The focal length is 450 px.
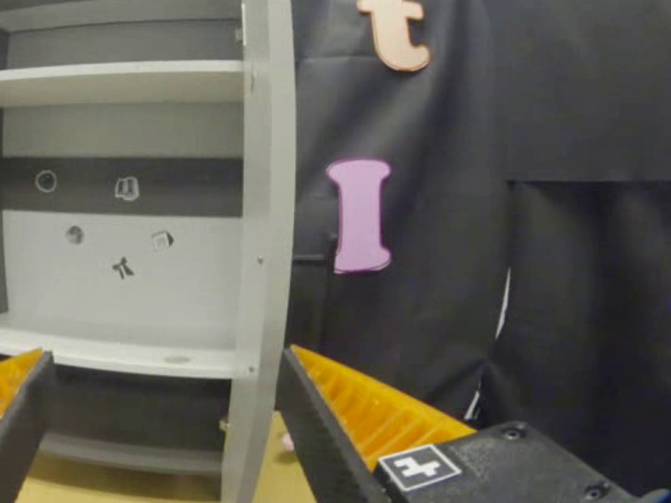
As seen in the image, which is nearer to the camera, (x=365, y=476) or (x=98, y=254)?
(x=365, y=476)

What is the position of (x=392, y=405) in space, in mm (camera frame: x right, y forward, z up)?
(20, 120, -50)

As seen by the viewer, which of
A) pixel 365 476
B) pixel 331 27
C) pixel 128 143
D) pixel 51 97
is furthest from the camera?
pixel 331 27

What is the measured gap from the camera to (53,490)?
23.71 inches

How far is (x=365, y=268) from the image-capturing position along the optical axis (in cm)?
114.2

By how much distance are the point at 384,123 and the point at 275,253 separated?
0.920 metres

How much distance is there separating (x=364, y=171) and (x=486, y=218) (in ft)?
1.345

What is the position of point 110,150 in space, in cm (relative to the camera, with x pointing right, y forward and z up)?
(-43.3, 74.9, 22.4)

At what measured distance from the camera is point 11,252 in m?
0.739

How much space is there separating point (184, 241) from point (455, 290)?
78.9cm

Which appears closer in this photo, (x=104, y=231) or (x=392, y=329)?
(x=104, y=231)

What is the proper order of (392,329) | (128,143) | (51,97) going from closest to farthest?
(51,97)
(128,143)
(392,329)

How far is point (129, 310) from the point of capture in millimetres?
858

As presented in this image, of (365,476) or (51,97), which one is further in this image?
(51,97)

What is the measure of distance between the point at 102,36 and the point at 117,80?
12.19 inches

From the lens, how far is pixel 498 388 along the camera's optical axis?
126.5cm

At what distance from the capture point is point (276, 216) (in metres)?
0.268

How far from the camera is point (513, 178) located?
3.827ft

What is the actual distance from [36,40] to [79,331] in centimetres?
68.5

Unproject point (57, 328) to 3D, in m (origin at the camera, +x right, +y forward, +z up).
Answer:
(-0.515, 0.710, -0.190)

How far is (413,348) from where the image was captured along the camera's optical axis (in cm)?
127.6

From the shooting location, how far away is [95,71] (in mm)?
434

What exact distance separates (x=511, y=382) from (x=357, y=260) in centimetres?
67.3
